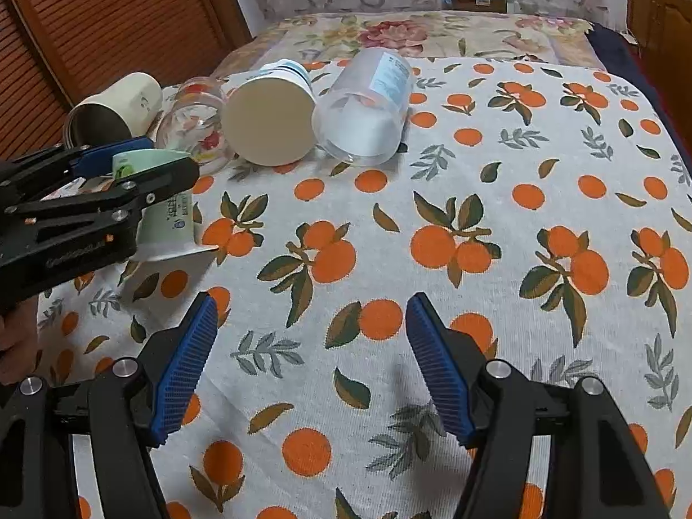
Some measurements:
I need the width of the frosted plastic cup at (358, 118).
Around 53 mm across.
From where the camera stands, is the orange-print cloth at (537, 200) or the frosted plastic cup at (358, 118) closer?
Going with the orange-print cloth.
